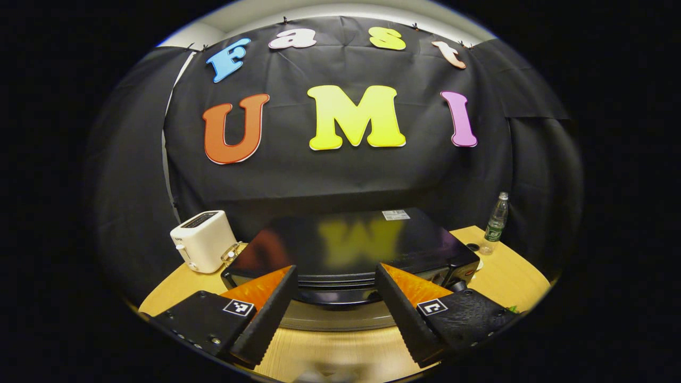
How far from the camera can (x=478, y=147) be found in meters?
0.507

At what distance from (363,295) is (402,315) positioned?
0.069 meters

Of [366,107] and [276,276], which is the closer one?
[276,276]

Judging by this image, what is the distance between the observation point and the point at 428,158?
518 millimetres

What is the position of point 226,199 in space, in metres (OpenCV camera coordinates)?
(-0.387, 0.016, 0.501)

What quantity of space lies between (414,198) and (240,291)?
0.569m

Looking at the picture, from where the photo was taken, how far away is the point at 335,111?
48.6cm

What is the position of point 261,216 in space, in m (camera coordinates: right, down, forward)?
(-0.255, 0.080, 0.520)

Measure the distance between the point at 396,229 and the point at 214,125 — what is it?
68.1cm

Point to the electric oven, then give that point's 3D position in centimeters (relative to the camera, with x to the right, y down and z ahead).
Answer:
[351, 250], at (1.6, 7.4, 19.3)

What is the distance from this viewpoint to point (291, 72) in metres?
0.449

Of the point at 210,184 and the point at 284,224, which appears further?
the point at 210,184

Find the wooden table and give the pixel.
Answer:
(340, 351)

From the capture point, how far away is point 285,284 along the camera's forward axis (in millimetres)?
104

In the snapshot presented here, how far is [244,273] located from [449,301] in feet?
0.620

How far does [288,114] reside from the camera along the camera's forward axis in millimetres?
478

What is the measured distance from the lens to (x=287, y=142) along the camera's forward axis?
1.606 feet

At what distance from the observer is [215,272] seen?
0.329m

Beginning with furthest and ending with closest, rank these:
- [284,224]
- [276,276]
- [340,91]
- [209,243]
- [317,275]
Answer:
[340,91]
[209,243]
[284,224]
[317,275]
[276,276]
